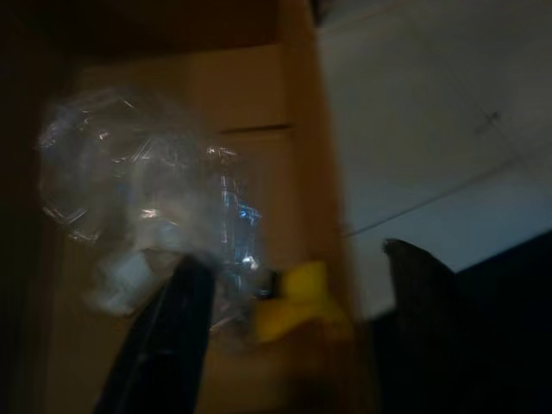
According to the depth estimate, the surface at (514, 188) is 876 mm from the camera.
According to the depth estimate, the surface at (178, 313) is 74 mm from the camera.
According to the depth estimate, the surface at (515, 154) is 884 mm from the camera.
